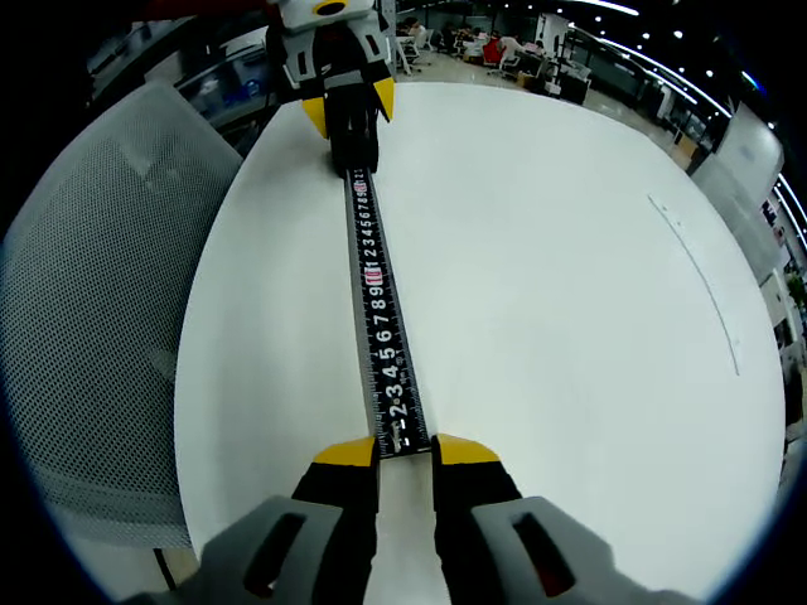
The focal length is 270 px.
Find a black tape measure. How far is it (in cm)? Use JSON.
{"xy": [391, 385], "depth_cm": 13.0}
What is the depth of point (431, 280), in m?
0.175
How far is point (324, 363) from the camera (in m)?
0.148
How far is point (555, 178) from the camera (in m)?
0.246
